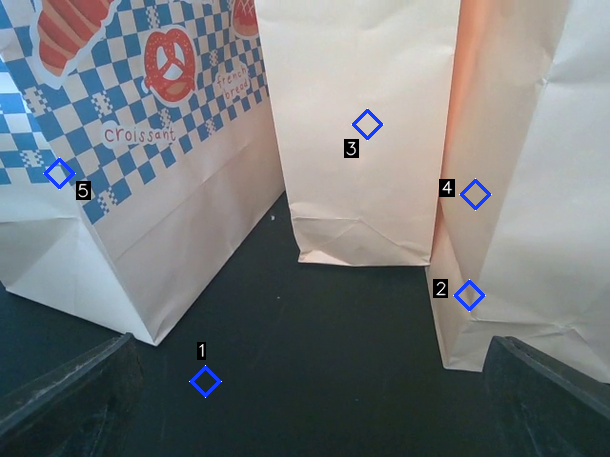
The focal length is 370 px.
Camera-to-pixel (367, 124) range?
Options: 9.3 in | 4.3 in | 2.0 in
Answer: 9.3 in
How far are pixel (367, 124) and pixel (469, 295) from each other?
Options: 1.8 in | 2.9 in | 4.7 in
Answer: 4.7 in
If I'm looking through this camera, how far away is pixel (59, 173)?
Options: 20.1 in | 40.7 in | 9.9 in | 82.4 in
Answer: 9.9 in
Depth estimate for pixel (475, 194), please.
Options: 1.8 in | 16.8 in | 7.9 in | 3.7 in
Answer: 7.9 in
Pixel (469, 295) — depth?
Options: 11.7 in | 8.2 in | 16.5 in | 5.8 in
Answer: 8.2 in
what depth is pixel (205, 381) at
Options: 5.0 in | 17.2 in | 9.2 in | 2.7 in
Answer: 9.2 in
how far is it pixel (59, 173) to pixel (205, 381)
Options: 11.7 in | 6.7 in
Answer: 6.7 in
